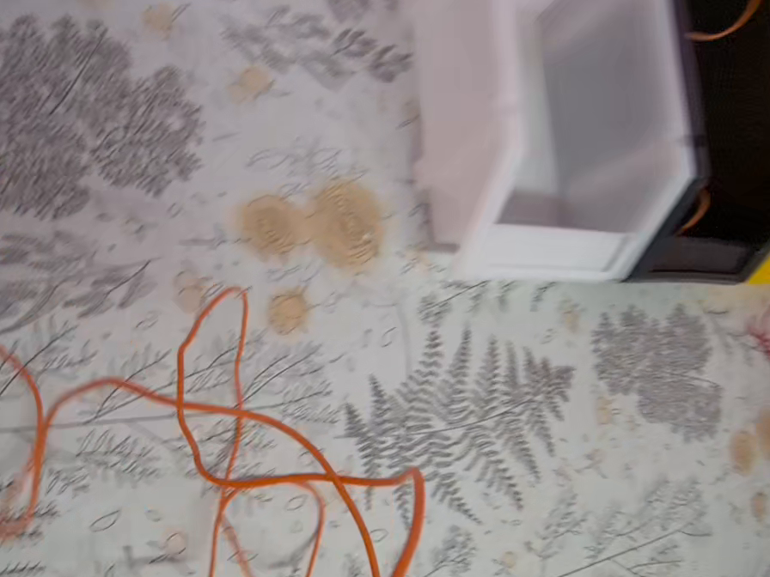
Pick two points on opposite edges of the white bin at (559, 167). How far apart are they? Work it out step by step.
Physical size ≈ 14.0 cm
Edges: (415, 65), (687, 44)
Apparent size = √((687 - 415)² + (65 - 44)²) = 273 px
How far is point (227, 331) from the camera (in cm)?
26.0
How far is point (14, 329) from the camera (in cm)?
22.3
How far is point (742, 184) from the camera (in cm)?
36.7
